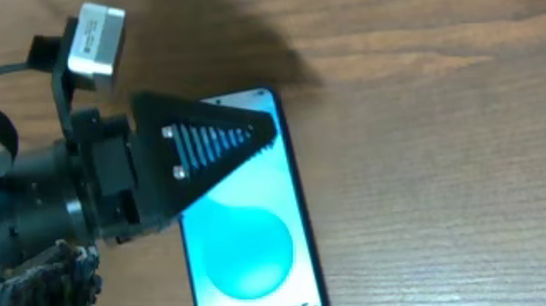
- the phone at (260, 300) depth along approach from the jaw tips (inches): 7
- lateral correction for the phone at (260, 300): left
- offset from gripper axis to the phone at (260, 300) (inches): left 2 / down 8
